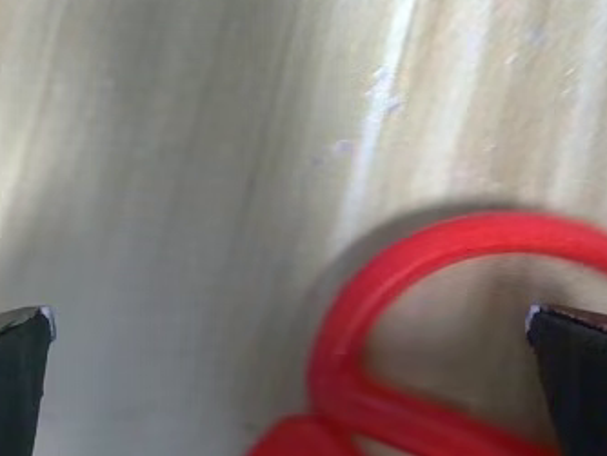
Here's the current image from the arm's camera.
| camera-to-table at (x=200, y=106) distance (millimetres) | 139 |
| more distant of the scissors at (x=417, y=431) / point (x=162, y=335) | point (x=162, y=335) |
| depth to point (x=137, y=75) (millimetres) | 144 |
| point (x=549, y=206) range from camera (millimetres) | 117 |
